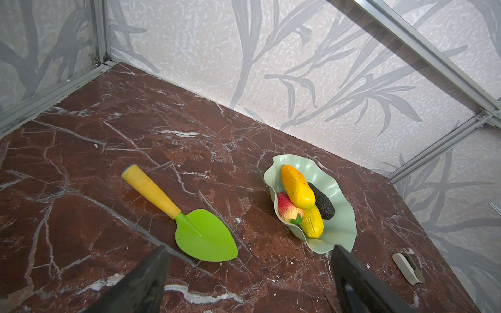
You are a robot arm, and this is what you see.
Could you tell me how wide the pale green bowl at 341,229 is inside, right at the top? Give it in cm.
20 centimetres
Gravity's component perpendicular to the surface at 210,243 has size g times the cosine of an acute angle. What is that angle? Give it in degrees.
13°
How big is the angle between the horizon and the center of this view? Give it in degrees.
38°
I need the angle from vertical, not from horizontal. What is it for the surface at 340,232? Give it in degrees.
36°
